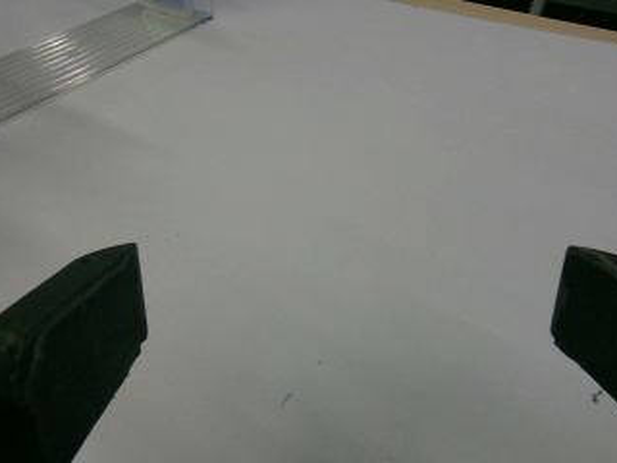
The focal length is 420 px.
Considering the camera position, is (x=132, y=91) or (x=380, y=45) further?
(x=380, y=45)

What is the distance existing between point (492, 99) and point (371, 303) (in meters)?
0.19

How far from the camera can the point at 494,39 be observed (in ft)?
1.16

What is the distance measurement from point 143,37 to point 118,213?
0.22m

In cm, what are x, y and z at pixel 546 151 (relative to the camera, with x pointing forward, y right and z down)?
(25.1, 14.4, -4.8)

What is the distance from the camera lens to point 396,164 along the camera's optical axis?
24.6cm

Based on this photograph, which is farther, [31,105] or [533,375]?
[31,105]

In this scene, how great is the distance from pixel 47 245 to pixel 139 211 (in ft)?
0.16

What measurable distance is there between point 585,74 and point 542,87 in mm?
41

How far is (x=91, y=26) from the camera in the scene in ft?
1.28

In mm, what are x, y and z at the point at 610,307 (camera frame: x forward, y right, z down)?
(79, 58, 15)

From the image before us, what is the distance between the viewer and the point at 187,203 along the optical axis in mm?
230

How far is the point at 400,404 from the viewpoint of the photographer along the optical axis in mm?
155

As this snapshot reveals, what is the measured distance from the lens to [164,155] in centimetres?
25.9

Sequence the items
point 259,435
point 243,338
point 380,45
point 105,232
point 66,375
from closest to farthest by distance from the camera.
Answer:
1. point 66,375
2. point 259,435
3. point 243,338
4. point 105,232
5. point 380,45

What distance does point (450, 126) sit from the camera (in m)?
0.27

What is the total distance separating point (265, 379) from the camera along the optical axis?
0.16 metres

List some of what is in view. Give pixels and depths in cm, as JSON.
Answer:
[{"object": "rack", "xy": [47, 74], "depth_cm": 33.1}]
